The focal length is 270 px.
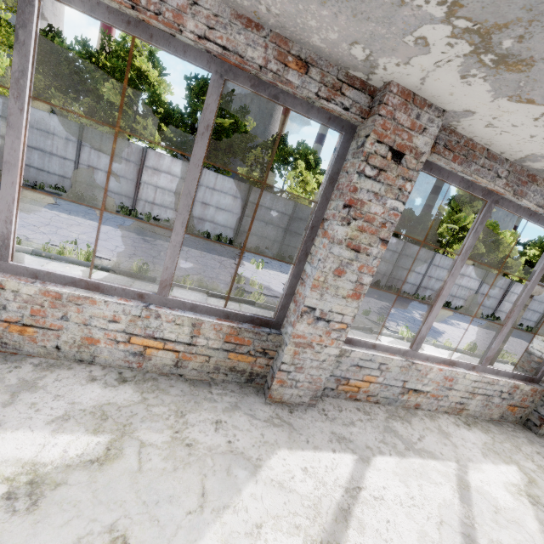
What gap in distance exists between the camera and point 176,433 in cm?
223

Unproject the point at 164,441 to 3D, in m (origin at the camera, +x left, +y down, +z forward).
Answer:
(0.84, 1.33, 2.13)

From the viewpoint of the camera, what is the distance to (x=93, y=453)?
1880mm

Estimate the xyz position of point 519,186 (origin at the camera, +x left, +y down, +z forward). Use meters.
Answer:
(-2.72, -0.94, 2.98)

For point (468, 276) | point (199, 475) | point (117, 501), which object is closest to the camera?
point (117, 501)

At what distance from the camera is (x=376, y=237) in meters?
2.59

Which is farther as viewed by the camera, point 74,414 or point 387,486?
point 387,486

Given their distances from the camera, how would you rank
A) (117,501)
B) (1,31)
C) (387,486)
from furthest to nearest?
(1,31), (387,486), (117,501)

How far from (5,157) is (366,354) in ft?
12.7

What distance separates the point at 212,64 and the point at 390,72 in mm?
1394

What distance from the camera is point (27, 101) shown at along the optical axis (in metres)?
2.03

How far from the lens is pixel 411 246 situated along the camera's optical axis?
20141 millimetres

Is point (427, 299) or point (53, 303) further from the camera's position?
point (427, 299)

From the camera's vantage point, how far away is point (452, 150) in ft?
8.83

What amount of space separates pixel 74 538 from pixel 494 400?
16.8ft

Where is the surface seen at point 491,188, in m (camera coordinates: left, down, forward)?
(-2.40, -0.91, 2.97)

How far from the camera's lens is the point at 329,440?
2.70 m

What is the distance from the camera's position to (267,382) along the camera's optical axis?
3023 mm

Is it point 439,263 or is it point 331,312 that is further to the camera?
point 439,263

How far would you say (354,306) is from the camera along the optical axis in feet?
9.14

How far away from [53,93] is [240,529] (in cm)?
2301

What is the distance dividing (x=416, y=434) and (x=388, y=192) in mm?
2859

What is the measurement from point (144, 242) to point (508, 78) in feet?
38.1
